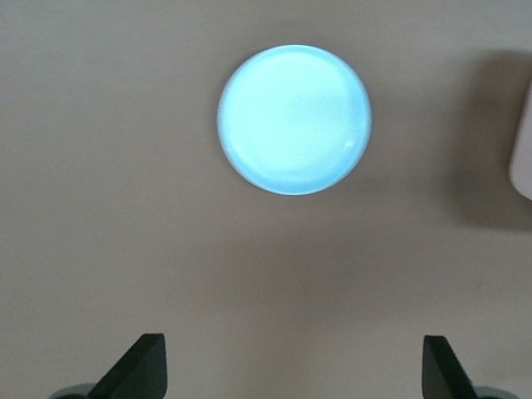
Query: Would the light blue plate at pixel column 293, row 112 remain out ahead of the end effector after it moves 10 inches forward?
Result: yes
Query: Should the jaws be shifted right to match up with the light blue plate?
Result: no
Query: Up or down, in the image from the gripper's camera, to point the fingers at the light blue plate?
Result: up
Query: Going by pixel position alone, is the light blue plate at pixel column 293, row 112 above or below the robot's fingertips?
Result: above
